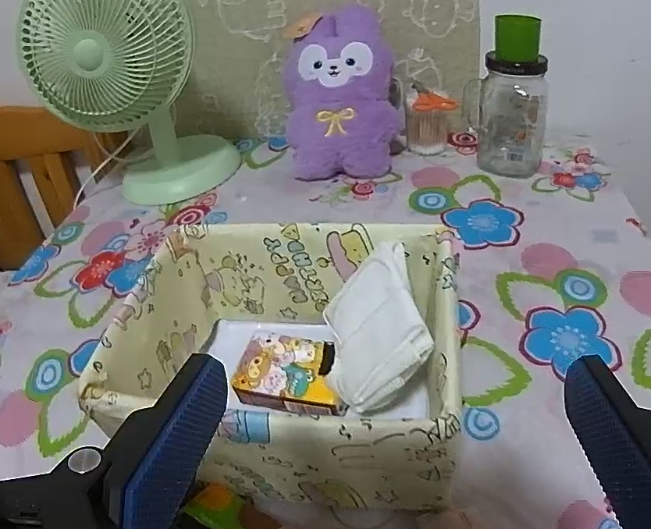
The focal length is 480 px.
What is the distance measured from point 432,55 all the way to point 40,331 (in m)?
0.57

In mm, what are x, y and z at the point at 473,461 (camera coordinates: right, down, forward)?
(87, 122, 267)

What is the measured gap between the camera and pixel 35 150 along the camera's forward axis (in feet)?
2.42

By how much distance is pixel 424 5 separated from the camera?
0.55m

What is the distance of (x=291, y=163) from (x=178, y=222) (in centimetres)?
17.0

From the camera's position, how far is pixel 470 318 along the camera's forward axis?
1.190 feet

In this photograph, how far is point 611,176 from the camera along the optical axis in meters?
0.50

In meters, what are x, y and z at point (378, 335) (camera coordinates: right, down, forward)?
(0.028, 0.038, 0.257)

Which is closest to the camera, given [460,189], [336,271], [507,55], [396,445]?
[396,445]

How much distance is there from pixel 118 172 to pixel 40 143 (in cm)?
21.8

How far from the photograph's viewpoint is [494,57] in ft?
1.53

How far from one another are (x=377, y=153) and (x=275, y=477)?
1.316 feet

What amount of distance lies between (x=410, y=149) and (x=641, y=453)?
565 mm

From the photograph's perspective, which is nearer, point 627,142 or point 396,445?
point 396,445

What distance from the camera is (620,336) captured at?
319 millimetres

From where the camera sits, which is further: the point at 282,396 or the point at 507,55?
the point at 507,55

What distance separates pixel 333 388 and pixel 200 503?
0.10 metres

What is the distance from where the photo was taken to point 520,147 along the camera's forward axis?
49.1cm

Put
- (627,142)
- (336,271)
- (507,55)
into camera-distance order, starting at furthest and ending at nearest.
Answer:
(627,142)
(507,55)
(336,271)

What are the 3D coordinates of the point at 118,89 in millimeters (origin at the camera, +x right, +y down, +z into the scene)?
(-223, -177, 449)

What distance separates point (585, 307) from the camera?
35.0cm

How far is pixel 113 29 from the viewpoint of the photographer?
40.7 cm

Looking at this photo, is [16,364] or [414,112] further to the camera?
[414,112]
